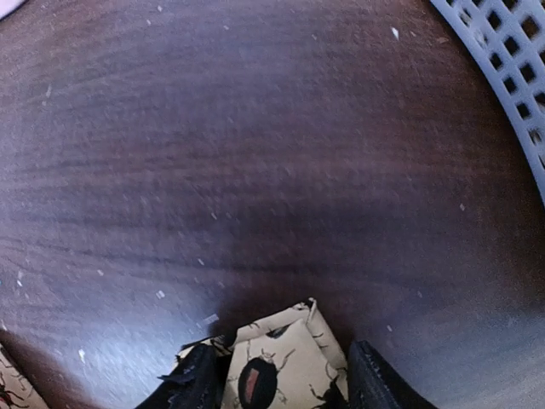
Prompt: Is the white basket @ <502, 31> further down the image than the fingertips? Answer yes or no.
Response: no

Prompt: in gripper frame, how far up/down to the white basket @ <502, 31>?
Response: up by 0.115 m

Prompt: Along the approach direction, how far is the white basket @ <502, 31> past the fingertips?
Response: 0.024 m

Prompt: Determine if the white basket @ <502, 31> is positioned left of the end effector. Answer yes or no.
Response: no

